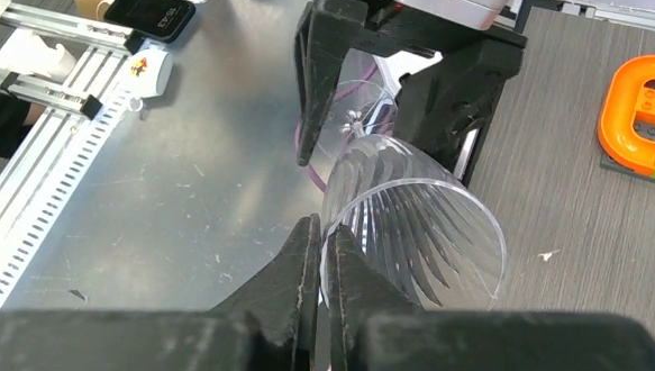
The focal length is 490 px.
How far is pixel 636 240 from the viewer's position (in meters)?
0.496

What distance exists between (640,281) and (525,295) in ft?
0.373

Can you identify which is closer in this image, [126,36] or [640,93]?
[640,93]

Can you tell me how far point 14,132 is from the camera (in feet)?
3.089

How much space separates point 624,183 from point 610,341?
573 mm

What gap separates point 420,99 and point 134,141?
1.631 feet

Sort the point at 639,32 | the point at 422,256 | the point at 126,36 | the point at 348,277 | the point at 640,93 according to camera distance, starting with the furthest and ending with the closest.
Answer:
the point at 126,36 > the point at 639,32 > the point at 640,93 > the point at 422,256 > the point at 348,277

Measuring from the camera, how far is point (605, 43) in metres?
0.590

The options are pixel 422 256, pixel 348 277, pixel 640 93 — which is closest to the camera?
pixel 348 277

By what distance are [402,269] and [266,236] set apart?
415mm

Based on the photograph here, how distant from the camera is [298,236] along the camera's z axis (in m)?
0.125

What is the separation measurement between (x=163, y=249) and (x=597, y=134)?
0.525m

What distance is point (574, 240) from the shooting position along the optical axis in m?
0.507

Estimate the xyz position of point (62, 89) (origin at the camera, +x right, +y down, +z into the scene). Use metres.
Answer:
(-0.378, -0.137, 0.690)

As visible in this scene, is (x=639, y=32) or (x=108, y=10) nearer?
(x=639, y=32)

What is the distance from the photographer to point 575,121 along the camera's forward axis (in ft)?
1.829

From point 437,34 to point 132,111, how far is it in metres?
0.554

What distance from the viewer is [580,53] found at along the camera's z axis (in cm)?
59.1

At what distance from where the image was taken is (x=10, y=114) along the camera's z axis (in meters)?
0.923

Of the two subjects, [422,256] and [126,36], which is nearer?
[422,256]

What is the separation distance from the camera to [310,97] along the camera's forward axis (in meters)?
0.259

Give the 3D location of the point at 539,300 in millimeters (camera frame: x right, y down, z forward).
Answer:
(216, 117, 491)

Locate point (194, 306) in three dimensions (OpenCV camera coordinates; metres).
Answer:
(-0.150, 0.136, 0.553)
